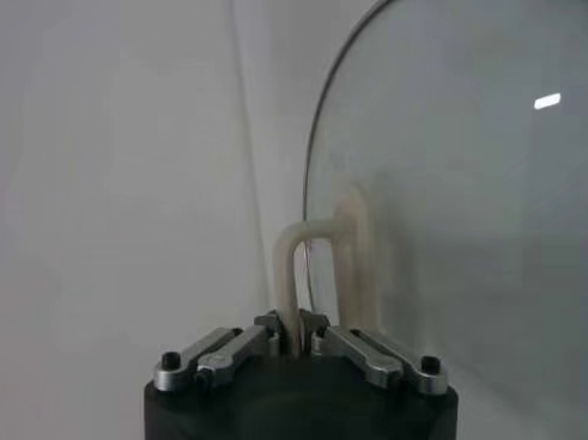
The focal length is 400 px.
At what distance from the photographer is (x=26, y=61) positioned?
18.79 inches

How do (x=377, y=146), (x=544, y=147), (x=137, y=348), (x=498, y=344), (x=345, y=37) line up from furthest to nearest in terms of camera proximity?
(x=137, y=348)
(x=345, y=37)
(x=377, y=146)
(x=498, y=344)
(x=544, y=147)

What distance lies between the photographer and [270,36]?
0.38 m

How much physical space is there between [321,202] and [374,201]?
5.2 cm

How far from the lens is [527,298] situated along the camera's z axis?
146 millimetres

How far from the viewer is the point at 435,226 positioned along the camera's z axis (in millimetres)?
189

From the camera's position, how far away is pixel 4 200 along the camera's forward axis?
1.520 ft

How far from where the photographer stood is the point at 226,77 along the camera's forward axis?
21.46 inches

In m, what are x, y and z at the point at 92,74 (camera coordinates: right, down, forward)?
(-0.262, -0.189, 0.498)

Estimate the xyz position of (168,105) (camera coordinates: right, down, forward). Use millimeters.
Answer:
(-170, -154, 523)

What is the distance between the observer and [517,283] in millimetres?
150

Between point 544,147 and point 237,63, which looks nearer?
point 544,147

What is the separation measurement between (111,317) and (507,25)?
1.661ft

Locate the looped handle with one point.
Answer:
(297,256)

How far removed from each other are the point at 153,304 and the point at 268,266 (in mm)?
159

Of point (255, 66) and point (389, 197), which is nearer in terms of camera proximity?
point (389, 197)

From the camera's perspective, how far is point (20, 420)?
0.46 m

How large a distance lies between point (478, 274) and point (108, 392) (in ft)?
1.60
